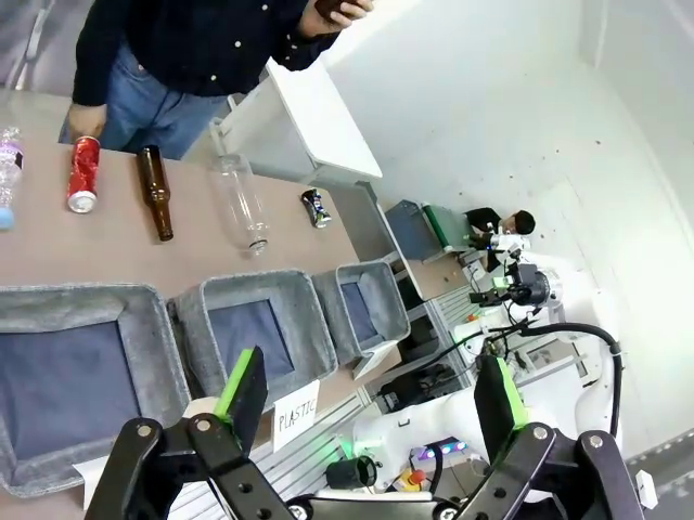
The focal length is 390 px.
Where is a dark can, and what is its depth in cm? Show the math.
Pixel: (316, 207)
Edges: (307, 191), (325, 227)
Apparent size = √((325 - 307)² + (227 - 191)²) = 40 px
Real size ≈ 11.6 cm
Depth = focal length · real size / apparent size = 390 · 11.6 / 40 = 113.1 cm
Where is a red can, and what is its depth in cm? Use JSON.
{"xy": [82, 174], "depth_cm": 52.1}
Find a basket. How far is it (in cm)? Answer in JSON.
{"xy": [393, 298], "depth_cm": 110.3}
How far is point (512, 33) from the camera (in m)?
2.380
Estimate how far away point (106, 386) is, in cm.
46.0
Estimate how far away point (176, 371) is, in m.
0.485
